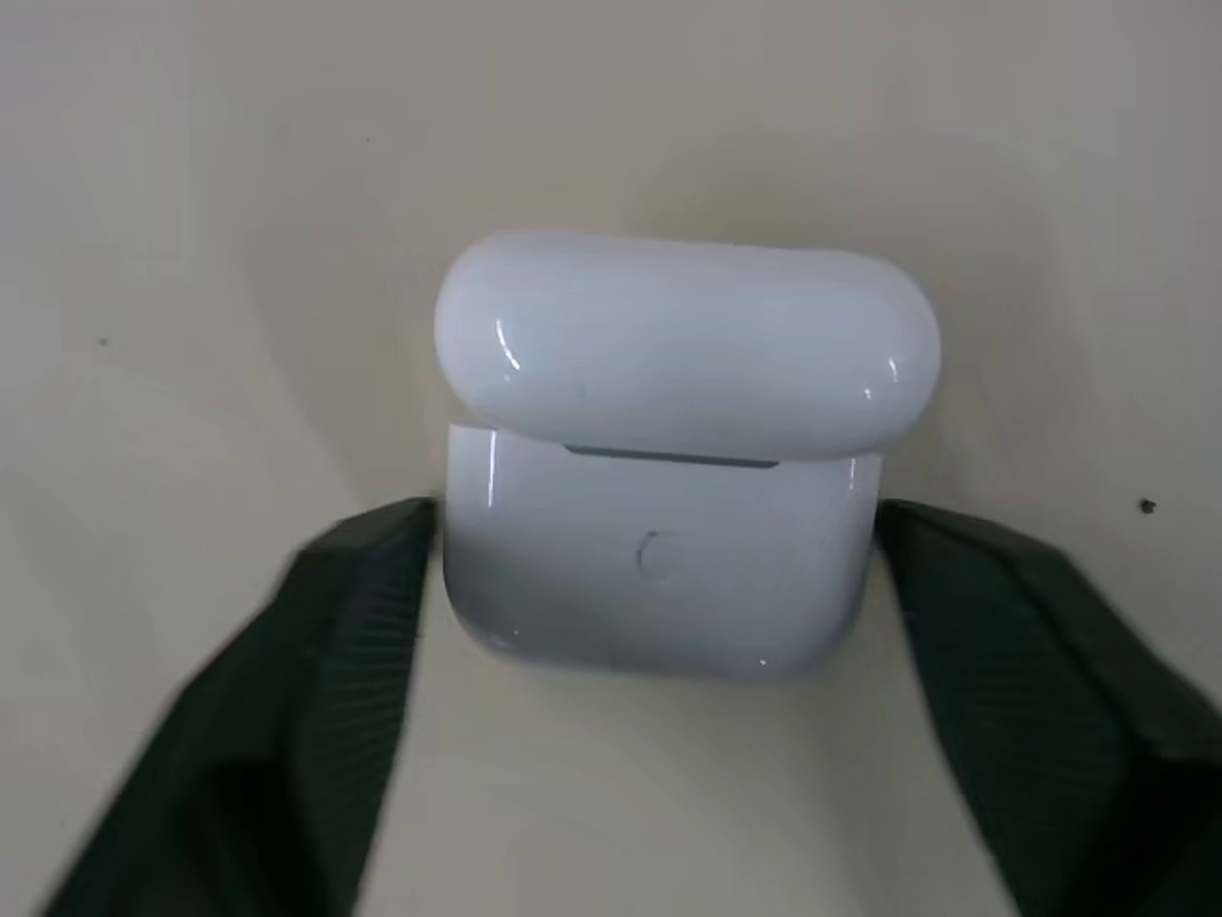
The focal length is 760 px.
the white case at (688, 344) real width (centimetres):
5.0
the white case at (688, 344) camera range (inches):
2.9
